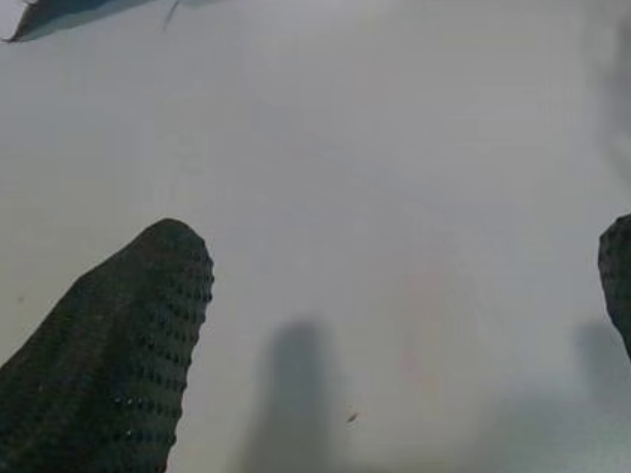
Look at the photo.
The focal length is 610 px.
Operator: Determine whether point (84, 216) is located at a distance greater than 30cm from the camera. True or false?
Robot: False.
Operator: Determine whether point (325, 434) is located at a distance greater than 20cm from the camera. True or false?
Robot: False.
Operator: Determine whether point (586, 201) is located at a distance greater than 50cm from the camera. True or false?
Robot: False.
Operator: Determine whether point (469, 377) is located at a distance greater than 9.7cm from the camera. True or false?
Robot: True.
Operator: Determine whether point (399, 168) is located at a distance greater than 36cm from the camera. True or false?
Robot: False.
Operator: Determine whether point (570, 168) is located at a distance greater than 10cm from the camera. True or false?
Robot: True.
